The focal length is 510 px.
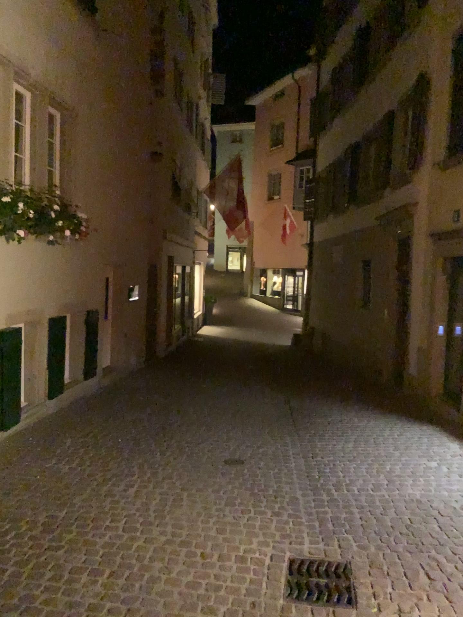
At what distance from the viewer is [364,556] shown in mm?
3234

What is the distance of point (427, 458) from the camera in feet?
16.3

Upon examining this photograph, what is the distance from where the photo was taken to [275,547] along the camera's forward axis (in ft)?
10.9

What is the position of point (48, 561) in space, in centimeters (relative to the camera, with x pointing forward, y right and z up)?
(297, -106, -151)

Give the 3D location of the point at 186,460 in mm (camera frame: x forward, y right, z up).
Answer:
(4785, -419, -1482)

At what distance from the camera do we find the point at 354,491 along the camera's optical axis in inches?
165

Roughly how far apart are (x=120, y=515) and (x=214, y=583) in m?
0.99

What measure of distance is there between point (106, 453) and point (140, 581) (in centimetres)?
216

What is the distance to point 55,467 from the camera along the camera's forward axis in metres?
4.48

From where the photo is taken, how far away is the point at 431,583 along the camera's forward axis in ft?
9.75

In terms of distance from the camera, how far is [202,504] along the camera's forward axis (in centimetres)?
388

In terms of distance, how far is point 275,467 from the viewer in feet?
15.4

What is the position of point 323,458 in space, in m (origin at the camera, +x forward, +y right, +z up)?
(4.96, 0.90, -1.51)

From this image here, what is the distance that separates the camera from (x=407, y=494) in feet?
13.6
